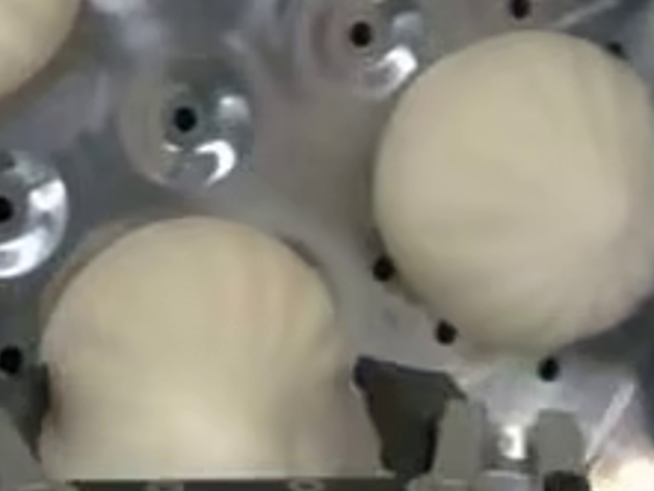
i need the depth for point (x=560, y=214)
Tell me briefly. About 9.0 inches.
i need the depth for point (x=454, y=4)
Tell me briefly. About 10.0 inches.
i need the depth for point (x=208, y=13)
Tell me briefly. About 9.4 inches.
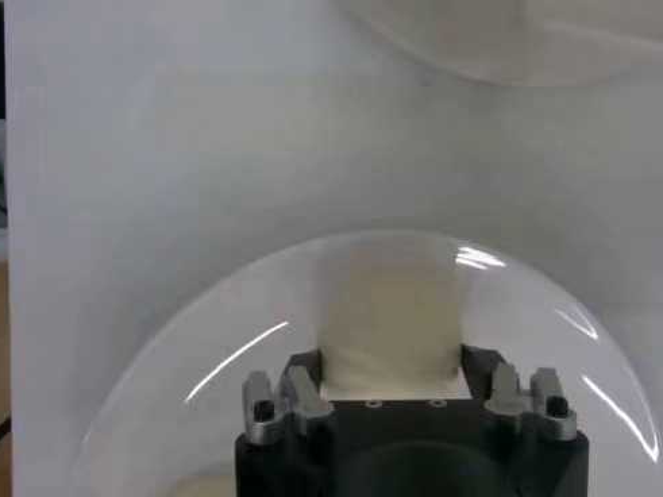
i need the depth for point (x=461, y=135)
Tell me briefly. About 9.9 inches.
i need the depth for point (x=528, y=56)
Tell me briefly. About 9.9 inches.
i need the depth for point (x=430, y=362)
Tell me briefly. About 9.5 inches.
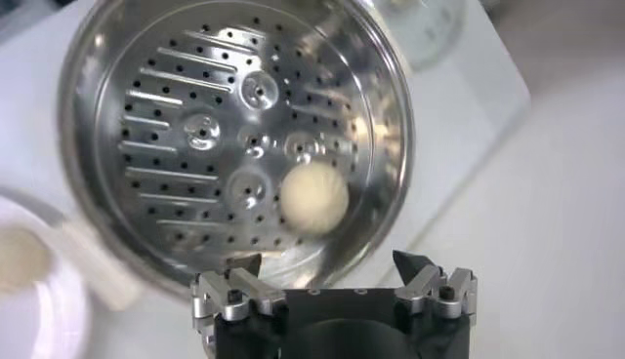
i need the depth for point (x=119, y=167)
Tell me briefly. About 11.4 inches.
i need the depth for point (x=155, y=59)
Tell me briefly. About 11.9 inches.
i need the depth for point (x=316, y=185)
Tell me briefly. About 13.0 inches.
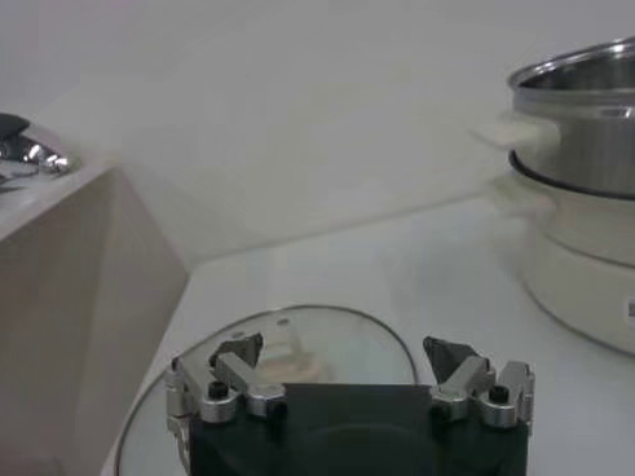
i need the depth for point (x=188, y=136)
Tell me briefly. About 25.8 inches.
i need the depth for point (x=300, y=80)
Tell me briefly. About 24.6 inches.
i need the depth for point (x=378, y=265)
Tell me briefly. About 22.7 inches.
